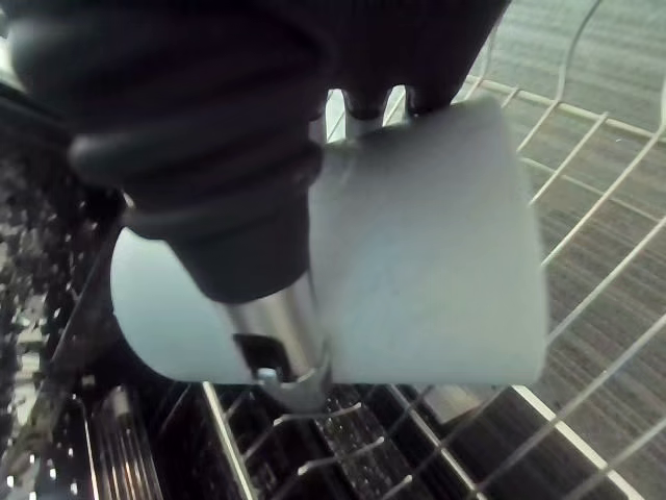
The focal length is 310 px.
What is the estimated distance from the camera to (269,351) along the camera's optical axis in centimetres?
7.9

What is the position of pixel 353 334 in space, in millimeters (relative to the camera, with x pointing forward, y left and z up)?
(92, -8, -21)

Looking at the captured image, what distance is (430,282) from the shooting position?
8.3 centimetres

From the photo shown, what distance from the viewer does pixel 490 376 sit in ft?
0.29

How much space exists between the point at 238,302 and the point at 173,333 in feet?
0.15

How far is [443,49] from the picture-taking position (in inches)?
2.97

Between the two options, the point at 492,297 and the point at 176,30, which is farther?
the point at 492,297

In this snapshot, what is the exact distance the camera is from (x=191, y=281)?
0.10m

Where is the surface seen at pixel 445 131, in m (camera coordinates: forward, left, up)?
(0.092, -0.036, 0.039)

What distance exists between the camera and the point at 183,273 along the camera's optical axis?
101 mm

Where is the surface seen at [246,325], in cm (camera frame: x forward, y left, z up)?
(7.4, 1.8, -1.5)

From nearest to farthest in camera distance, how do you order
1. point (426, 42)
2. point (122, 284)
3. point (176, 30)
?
1. point (176, 30)
2. point (426, 42)
3. point (122, 284)

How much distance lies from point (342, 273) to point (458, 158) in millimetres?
45

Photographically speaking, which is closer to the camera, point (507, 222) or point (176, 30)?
point (176, 30)

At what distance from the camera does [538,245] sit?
0.08 meters

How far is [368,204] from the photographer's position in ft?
0.29

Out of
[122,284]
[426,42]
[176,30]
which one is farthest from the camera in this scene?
[122,284]

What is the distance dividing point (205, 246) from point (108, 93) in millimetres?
28

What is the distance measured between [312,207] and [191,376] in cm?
7.2

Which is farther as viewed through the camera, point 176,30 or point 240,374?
point 240,374

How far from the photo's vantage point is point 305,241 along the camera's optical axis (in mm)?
70

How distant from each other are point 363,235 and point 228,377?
6.7 centimetres
